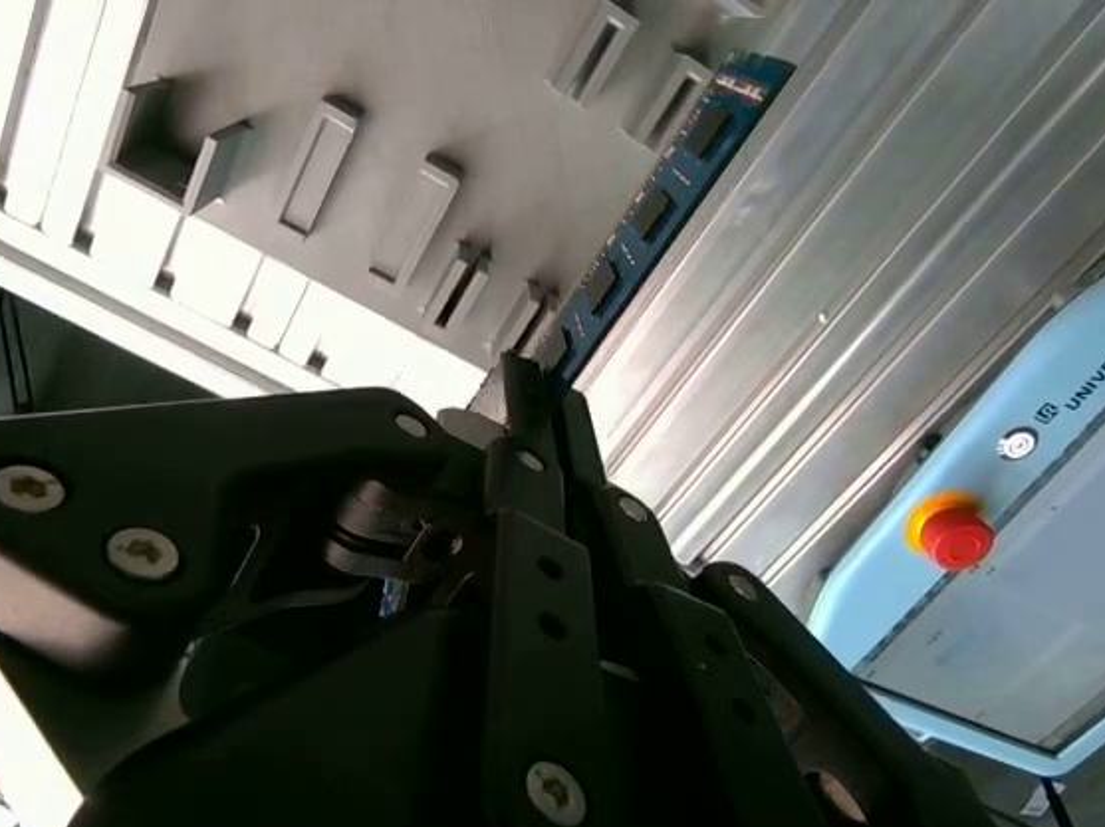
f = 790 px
### If the grey holder block seen at (x=332, y=129) stays put and the red button seen at (x=959, y=540) is nudged so they separate, which way is the red button seen at (x=959, y=540) nudged, left or right, as the camera sees it?
right

### Assuming the lens faces north, is the red button seen at (x=959, y=540) east or west of the grey holder block seen at (x=332, y=129)?
east

### If you convert top-origin pixel y to y-up coordinates using y' = height - y, which has the smaller y', the grey holder block seen at (x=332, y=129) or the red button seen at (x=959, y=540)?
the red button

